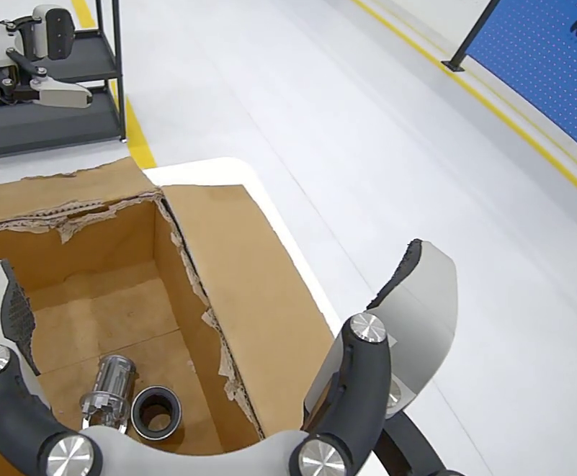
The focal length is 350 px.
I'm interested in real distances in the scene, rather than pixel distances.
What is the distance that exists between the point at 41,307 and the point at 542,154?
286.2 centimetres

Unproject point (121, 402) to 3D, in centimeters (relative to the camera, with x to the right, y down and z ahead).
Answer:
(-18.0, 18.0, 34.6)

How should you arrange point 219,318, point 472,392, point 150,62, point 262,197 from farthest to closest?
point 150,62, point 472,392, point 262,197, point 219,318

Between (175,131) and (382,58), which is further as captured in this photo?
(382,58)

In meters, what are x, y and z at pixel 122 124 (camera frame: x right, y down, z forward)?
(-0.732, -0.494, 1.392)

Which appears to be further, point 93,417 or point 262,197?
point 262,197

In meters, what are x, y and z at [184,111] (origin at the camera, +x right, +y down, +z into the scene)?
(-0.530, -0.635, 1.667)

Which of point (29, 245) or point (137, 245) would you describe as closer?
point (29, 245)

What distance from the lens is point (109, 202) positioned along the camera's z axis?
13.56 inches

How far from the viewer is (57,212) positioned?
1.047ft

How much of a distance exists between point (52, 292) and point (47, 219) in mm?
147

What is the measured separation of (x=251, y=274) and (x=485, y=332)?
1.42m

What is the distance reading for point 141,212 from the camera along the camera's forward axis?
14.79 inches

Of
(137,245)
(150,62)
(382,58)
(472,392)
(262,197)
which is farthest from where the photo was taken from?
(382,58)

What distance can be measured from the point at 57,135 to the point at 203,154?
25.24 inches

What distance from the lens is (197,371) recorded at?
418 millimetres

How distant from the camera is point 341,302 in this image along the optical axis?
1343 millimetres

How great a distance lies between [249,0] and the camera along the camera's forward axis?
2580mm

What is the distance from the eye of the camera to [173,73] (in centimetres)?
181.5

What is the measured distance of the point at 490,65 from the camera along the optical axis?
104.07 inches

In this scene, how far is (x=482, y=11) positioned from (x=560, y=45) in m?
0.57

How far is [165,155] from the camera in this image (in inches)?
58.10

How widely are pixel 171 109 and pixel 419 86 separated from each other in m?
1.72
